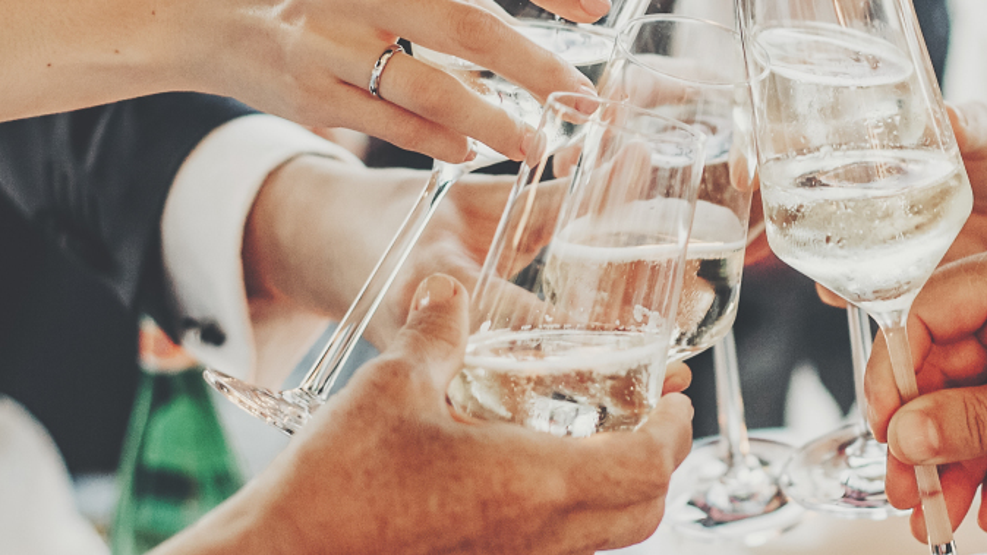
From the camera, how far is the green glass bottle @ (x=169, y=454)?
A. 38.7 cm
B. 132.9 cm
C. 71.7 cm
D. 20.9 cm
C
